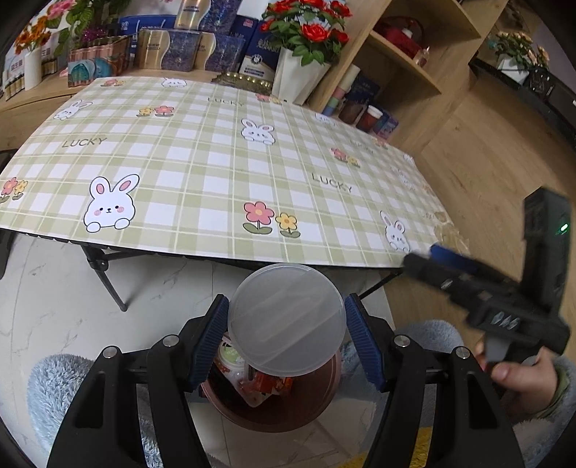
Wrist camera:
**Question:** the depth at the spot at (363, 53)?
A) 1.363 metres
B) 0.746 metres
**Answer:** B

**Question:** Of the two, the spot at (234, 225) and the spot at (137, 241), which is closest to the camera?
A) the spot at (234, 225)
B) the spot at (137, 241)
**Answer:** B

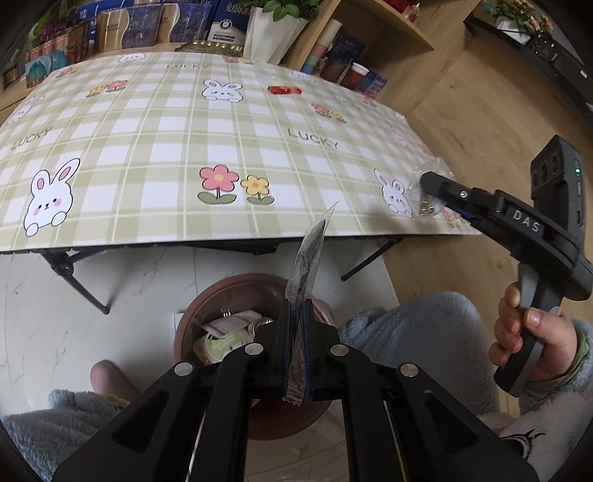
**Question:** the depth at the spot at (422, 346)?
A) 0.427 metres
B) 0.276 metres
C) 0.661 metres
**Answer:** B

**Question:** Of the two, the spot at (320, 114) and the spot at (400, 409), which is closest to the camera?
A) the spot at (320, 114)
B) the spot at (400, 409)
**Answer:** B

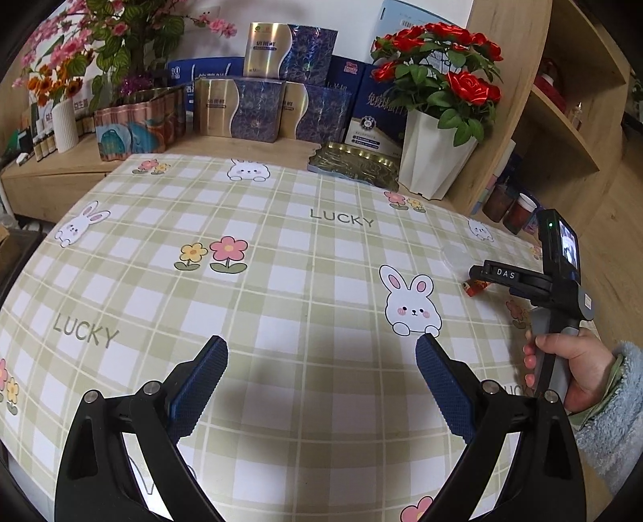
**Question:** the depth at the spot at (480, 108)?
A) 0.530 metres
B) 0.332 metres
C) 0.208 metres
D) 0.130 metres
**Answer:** B

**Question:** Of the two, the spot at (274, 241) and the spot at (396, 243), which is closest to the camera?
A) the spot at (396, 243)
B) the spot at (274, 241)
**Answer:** B

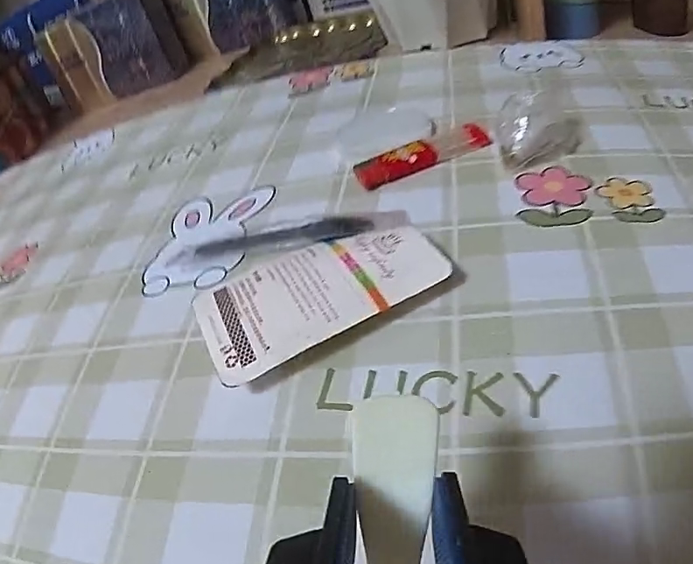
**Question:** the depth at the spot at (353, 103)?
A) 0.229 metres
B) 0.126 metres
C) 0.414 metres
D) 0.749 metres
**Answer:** C

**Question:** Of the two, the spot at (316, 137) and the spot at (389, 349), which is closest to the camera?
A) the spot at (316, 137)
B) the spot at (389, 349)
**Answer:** B

